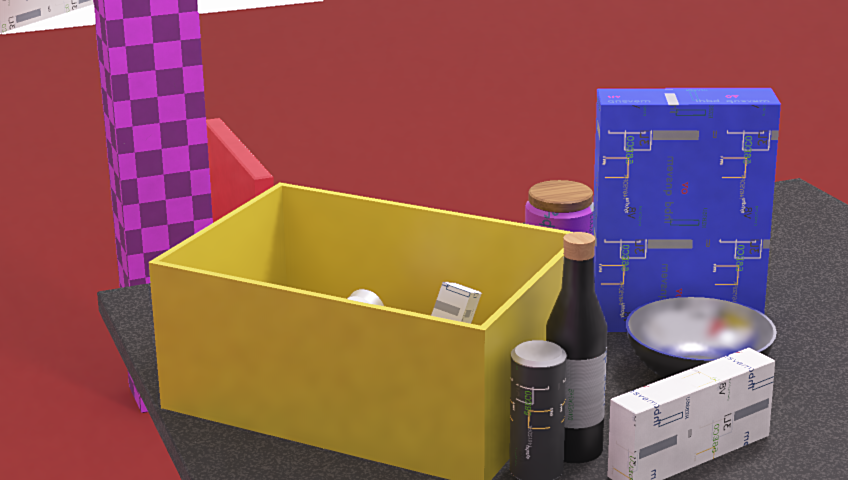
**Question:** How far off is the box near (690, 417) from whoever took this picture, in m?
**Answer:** about 1.53 m

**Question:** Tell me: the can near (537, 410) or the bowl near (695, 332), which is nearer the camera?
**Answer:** the can

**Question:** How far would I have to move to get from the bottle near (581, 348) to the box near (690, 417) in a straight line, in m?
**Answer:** about 0.13 m

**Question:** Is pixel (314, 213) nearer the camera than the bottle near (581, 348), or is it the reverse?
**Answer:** the bottle near (581, 348)

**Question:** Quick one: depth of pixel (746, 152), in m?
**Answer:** about 1.75 m

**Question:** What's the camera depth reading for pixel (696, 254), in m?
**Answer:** about 1.80 m

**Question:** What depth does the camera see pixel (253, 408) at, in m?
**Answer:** about 1.62 m

